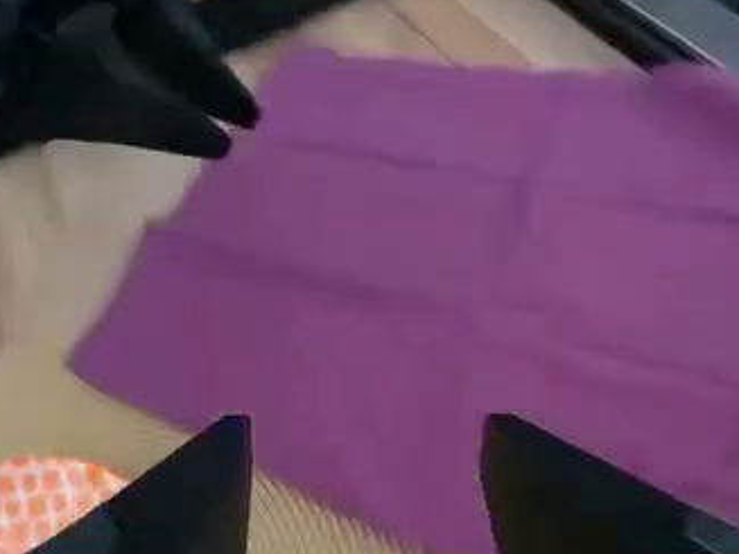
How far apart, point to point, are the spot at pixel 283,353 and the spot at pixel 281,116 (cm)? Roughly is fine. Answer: That's roughly 21 cm.
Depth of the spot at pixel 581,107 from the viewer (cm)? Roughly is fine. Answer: 52 cm.
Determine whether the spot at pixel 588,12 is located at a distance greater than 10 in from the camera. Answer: Yes
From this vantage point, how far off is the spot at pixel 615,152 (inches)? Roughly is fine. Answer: Depth: 19 in.
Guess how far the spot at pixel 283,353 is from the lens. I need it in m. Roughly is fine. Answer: Close to 0.42 m.
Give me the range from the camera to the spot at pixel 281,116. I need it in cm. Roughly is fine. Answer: The depth is 56 cm.
